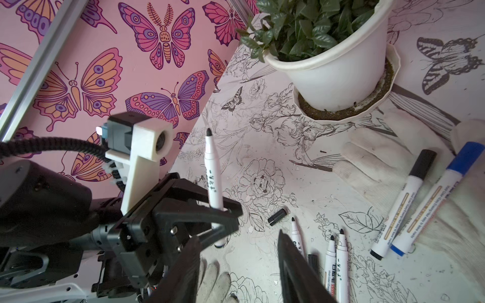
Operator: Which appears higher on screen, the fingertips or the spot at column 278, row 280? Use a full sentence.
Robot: The fingertips are higher in the image.
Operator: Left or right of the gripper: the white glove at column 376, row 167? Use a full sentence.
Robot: To grasp the white glove at column 376, row 167, the jaws have to slide right.
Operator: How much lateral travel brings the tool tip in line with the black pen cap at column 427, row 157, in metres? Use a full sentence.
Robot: Seen from the wrist camera, the black pen cap at column 427, row 157 is offset from the fingertips by 0.226m to the right.
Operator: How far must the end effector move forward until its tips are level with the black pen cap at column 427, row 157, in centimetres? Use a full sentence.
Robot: Only counting the approach direction, the black pen cap at column 427, row 157 is forward of the fingertip plane by 11.8cm.
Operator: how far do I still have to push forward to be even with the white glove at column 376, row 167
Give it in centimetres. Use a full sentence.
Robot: The axial distance from the jaws to the white glove at column 376, row 167 is 14.0cm.
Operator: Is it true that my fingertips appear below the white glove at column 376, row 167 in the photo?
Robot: Yes.
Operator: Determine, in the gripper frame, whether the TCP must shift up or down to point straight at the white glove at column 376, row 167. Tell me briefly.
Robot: Go down.
